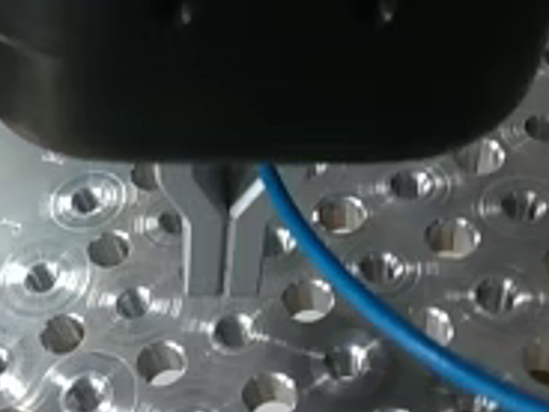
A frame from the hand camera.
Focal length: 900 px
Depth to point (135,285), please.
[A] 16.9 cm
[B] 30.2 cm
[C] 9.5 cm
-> [A] 16.9 cm
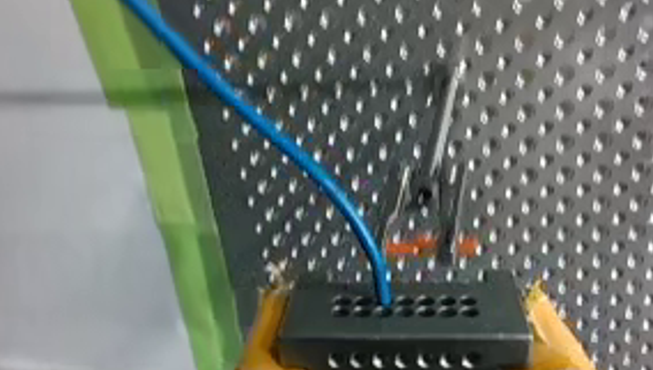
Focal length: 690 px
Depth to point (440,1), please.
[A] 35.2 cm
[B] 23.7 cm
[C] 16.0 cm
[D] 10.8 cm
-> [A] 35.2 cm
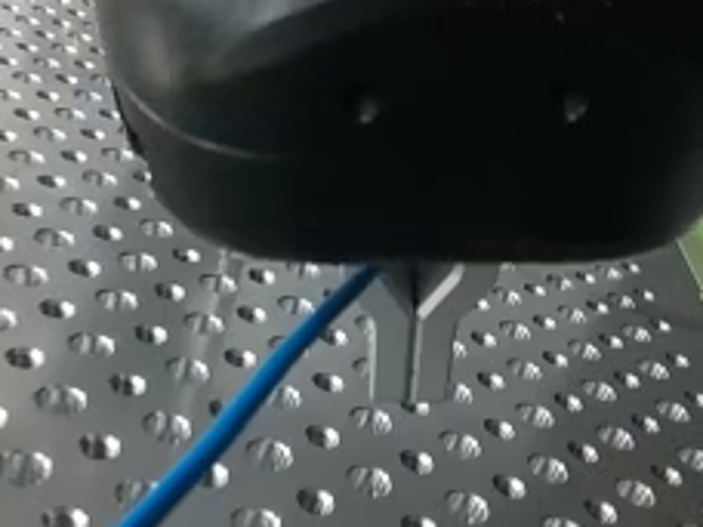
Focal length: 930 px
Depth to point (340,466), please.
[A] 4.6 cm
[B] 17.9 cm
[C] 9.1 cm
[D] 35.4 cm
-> [B] 17.9 cm
